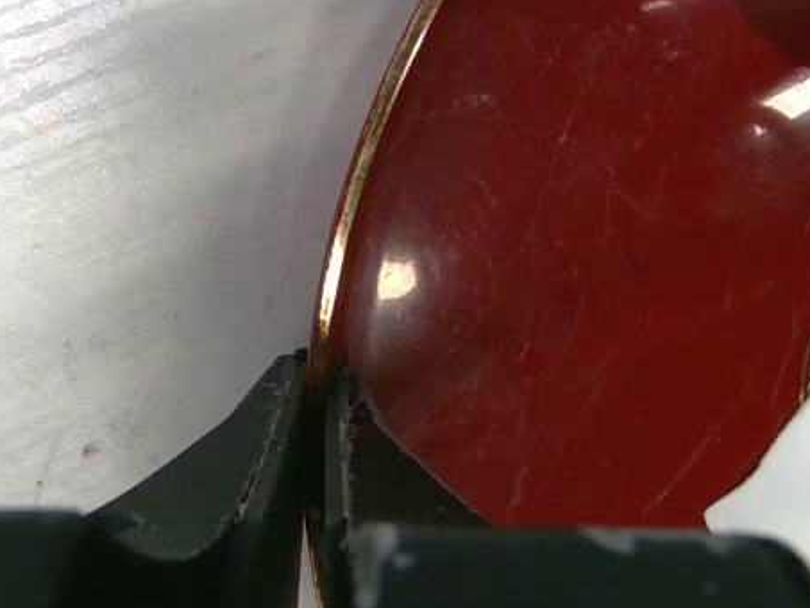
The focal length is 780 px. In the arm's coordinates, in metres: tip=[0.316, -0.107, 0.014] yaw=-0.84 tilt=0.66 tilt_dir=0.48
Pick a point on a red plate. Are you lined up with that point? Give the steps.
Red plate: at (662, 213)
Going straight down, the gripper lands at: (313, 369)
Gap right in the image ≈ 0.073 m
Gap up in the image ≈ 0.030 m
Image right, in the arm's axes = (cos(yaw), sin(yaw)) = (cos(-0.84), sin(-0.84)) = (0.667, -0.745)
Image up, in the arm's axes = (-sin(yaw), cos(yaw)) = (0.745, 0.667)
Move = gap right × image right + gap up × image up = 0.073 × (0.667, -0.745) + 0.030 × (0.745, 0.667) = (0.071, -0.034) m
Target = tip + move = (0.316, -0.107) + (0.071, -0.034) = (0.387, -0.141) m
Distance to move = √(0.071² + (-0.034)²) = 0.079 m
Lined up (within 0.02 m)? 0.079 ≥ 0.02, so no
